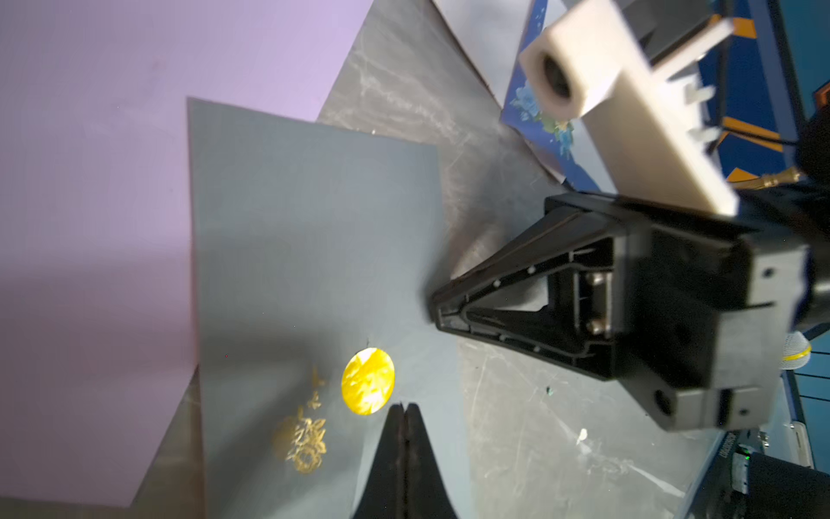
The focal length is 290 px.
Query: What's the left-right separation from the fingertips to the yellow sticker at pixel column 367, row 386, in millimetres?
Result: left: 16 millimetres
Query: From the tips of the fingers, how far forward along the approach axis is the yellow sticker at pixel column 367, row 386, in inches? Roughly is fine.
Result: 1 inch
